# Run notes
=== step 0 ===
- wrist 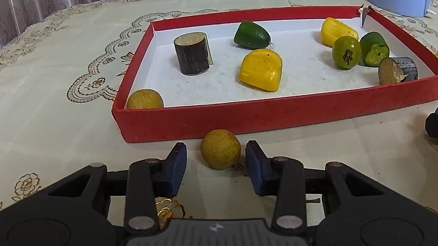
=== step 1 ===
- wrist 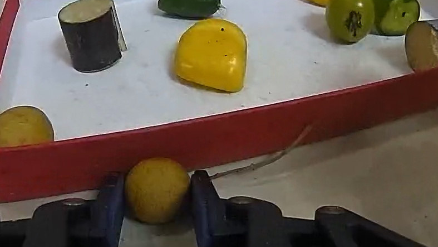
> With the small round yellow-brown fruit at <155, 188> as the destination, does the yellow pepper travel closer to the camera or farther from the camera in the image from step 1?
Closer
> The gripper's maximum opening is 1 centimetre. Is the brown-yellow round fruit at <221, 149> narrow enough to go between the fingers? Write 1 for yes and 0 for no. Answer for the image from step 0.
0
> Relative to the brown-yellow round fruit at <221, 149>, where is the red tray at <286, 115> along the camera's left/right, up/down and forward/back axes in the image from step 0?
4.6 centimetres right, then 1.7 centimetres up, then 2.7 centimetres forward
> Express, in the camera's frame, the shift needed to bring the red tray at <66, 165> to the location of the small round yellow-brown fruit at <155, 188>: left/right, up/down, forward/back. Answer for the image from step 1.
3.6 centimetres right, then 0.3 centimetres down, then 2.2 centimetres back
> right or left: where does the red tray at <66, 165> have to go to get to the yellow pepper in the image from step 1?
Right
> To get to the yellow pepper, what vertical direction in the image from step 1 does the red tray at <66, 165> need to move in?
Up
